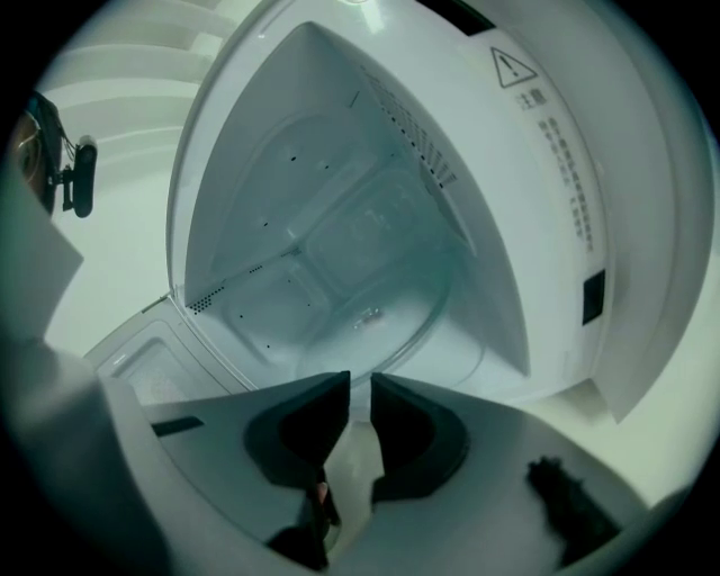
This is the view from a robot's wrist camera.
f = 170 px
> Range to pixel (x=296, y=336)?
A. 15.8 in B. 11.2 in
B
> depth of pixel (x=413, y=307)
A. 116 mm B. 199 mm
B
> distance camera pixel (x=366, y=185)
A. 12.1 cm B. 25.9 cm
B
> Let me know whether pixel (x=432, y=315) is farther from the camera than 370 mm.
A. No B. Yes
A
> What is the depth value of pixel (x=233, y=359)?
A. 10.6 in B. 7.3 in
B
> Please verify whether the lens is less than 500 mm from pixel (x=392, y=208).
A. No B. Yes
B
